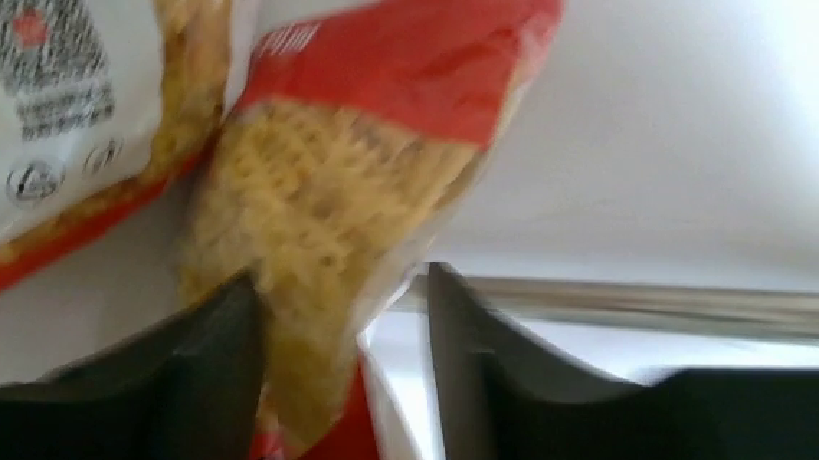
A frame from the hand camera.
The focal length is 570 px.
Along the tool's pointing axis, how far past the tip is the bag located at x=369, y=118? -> 2.4 centimetres
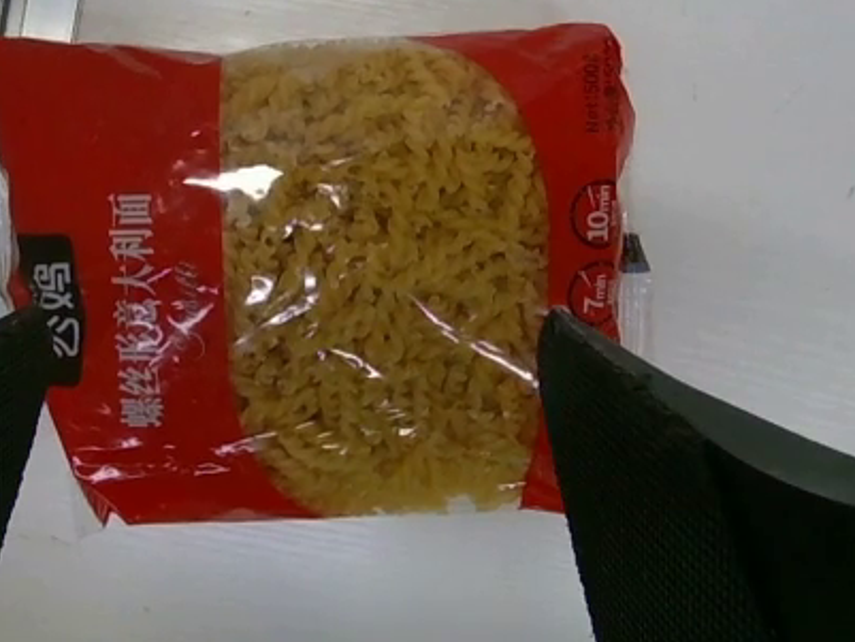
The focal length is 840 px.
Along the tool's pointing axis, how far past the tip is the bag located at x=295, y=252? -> 7.5 centimetres
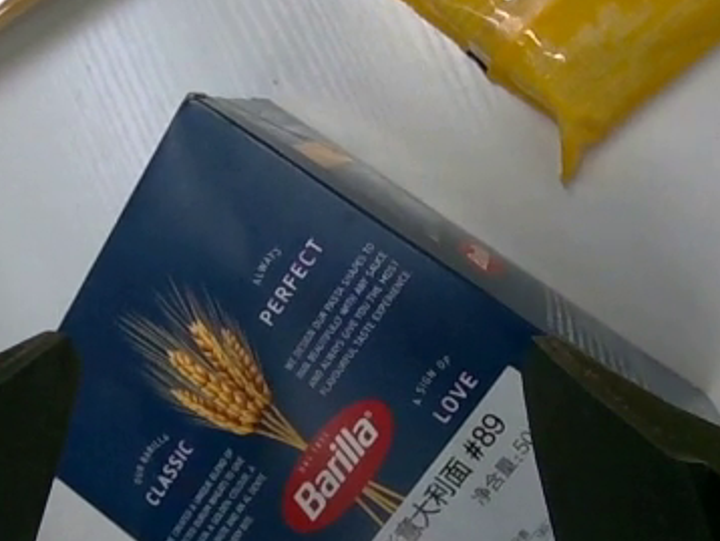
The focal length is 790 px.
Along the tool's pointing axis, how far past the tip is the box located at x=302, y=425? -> 3.1 centimetres
